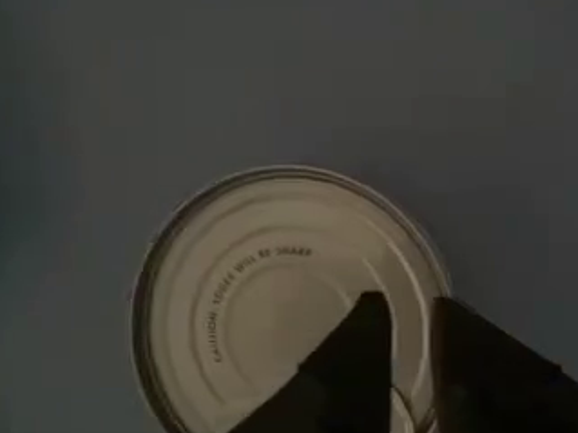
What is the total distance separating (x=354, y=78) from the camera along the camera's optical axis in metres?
0.176

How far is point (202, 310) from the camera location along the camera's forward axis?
155 millimetres

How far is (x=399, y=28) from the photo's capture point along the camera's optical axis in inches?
6.77

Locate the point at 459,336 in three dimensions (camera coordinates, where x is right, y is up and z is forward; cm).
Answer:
(2.5, -1.8, 8.5)

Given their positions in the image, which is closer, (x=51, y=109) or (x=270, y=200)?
(x=270, y=200)

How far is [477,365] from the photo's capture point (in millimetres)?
75

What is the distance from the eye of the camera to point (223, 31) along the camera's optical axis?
190mm

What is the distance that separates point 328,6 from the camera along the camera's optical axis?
179mm

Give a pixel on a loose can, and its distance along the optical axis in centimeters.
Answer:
[289,303], 14.9 centimeters

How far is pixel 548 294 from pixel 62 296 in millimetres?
157

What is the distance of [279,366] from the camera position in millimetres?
150

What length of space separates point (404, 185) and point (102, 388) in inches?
4.77

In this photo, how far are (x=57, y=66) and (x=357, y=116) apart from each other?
105 mm

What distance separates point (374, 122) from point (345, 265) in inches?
2.02

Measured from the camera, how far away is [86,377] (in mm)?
205

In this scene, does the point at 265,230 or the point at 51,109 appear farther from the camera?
the point at 51,109

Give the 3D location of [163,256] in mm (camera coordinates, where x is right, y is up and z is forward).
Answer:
(-32, -10, 158)

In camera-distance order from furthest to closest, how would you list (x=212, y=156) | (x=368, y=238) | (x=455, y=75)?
(x=212, y=156), (x=455, y=75), (x=368, y=238)
